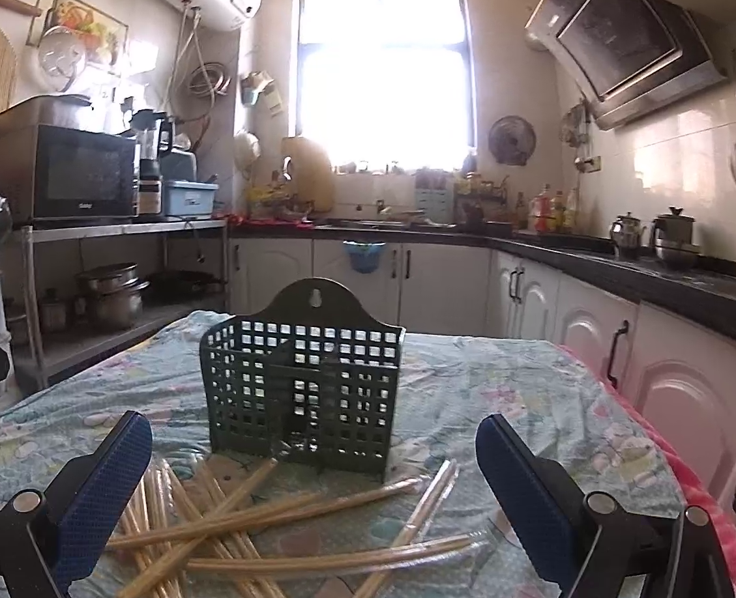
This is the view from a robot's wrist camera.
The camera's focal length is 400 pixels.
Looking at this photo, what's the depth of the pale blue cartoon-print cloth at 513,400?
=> From the viewpoint of this photo, the pale blue cartoon-print cloth at 513,400 is 0.49 m away.
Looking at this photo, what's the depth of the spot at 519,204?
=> From the viewpoint of this photo, the spot at 519,204 is 2.16 m away.
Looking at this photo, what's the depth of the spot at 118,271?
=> From the viewpoint of this photo, the spot at 118,271 is 1.10 m away.
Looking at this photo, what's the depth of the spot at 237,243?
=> From the viewpoint of this photo, the spot at 237,243 is 1.86 m away.
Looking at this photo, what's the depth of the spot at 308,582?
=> From the viewpoint of this photo, the spot at 308,582 is 0.20 m away.
